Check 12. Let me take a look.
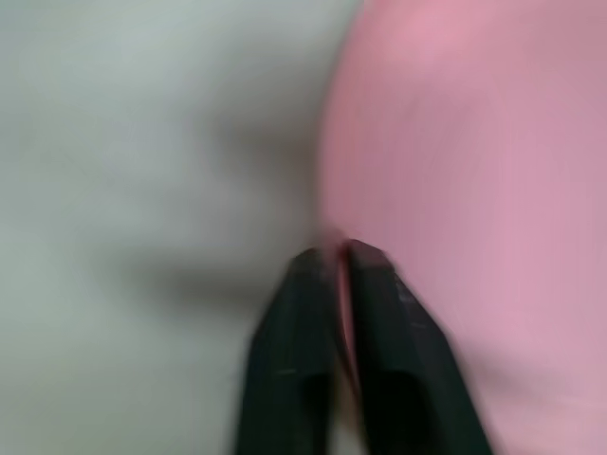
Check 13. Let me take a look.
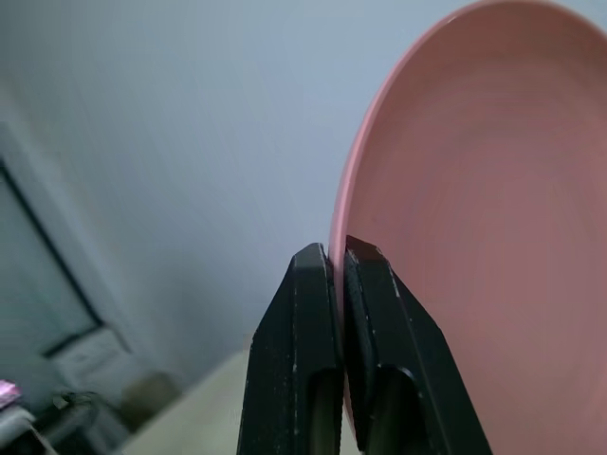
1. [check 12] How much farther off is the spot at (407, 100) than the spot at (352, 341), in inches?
around 1.2 inches
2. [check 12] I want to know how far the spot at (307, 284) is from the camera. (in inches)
around 2.9 inches
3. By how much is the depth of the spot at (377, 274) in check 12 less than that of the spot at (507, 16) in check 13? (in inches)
1.6 inches
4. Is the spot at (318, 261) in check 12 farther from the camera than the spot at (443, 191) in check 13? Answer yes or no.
no
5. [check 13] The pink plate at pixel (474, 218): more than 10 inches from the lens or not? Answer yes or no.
no
